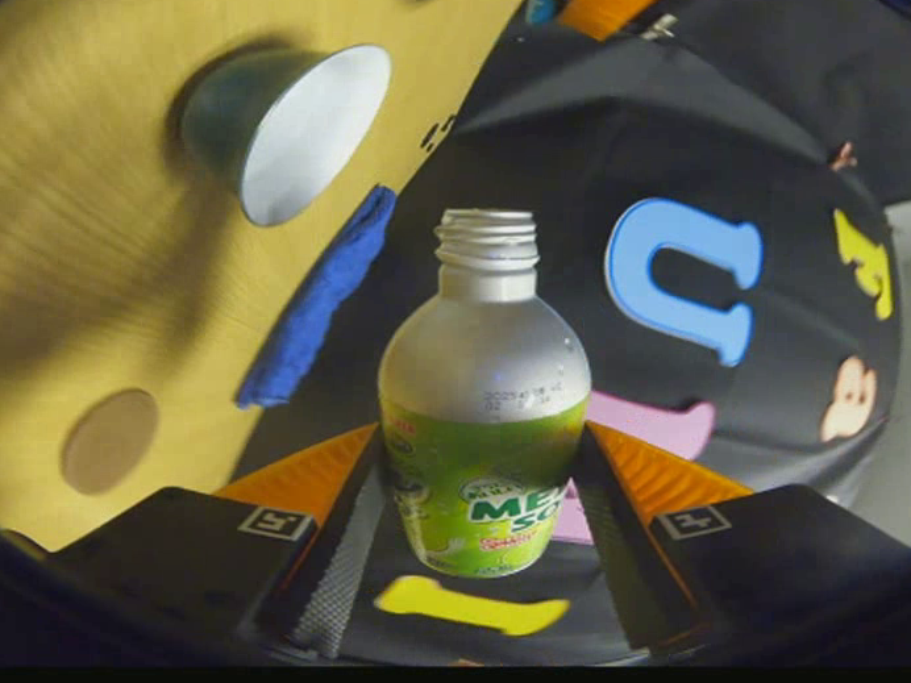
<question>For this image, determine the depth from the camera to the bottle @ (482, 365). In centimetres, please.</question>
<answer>It's about 10.7 centimetres away.</answer>
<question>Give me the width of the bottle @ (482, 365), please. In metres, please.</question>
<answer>0.058 metres wide.</answer>
